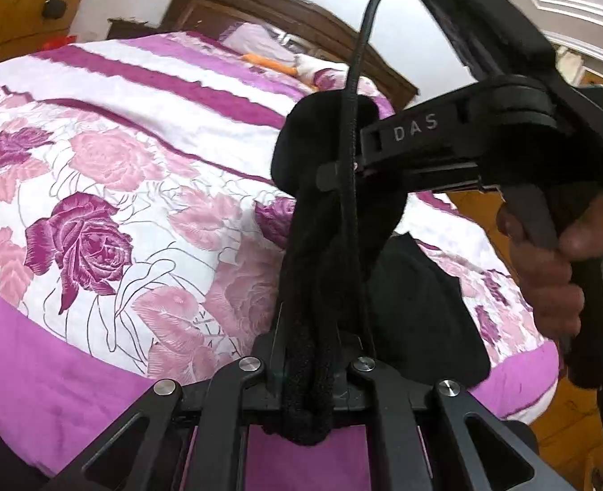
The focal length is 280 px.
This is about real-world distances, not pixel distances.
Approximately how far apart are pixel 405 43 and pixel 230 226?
2350 mm

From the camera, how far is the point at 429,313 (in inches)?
12.07

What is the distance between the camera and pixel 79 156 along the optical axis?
19.9 cm

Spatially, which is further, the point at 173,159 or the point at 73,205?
the point at 173,159

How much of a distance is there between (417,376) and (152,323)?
235mm

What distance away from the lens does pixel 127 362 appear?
131 millimetres

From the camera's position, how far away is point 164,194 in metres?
0.24

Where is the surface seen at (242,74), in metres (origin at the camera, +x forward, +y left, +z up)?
(0.939, 0.240, 0.686)

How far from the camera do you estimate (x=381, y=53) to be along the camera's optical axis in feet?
5.74

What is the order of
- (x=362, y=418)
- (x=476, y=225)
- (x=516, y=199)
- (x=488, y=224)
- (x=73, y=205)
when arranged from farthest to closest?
1. (x=488, y=224)
2. (x=476, y=225)
3. (x=73, y=205)
4. (x=516, y=199)
5. (x=362, y=418)

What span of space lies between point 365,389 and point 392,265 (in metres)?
0.29

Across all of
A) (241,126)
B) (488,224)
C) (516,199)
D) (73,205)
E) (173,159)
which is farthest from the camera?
(488,224)

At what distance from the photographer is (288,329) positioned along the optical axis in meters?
0.10

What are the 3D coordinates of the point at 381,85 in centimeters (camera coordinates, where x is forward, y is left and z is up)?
(190.0, -64.2, 129.6)

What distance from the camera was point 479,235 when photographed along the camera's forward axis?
2.508 ft

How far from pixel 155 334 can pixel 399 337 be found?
0.22m

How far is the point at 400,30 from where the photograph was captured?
1.61 m

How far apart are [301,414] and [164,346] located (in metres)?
0.12

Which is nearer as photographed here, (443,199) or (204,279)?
(204,279)

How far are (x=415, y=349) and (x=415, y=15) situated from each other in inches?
97.30

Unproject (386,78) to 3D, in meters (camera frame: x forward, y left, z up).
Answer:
(1.863, -0.680, 1.348)

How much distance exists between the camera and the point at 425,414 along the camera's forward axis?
6.2cm

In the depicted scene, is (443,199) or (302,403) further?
(443,199)
